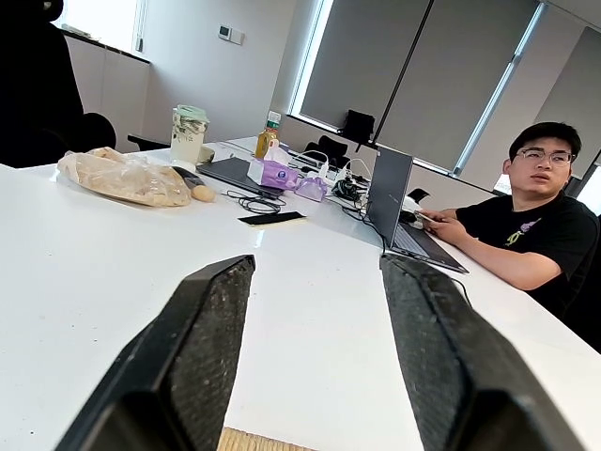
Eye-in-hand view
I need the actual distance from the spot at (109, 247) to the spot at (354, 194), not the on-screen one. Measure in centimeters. 88.2 cm
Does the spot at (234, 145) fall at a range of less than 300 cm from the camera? Yes
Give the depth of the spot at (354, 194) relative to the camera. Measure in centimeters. 110.7 cm
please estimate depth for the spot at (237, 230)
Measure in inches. 21.1 in
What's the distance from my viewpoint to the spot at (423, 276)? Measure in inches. 3.0 in
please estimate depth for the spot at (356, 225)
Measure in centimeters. 85.1 cm
